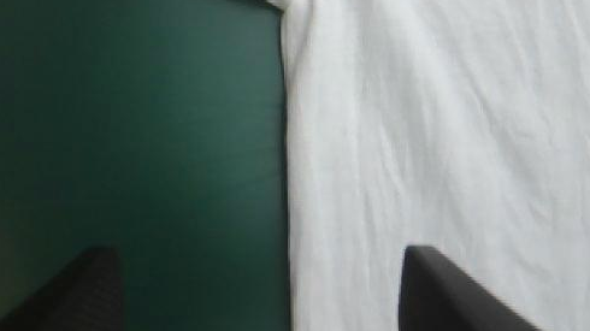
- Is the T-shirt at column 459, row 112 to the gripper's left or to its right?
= right
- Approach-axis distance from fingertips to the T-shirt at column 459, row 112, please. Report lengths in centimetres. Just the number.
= 8.5
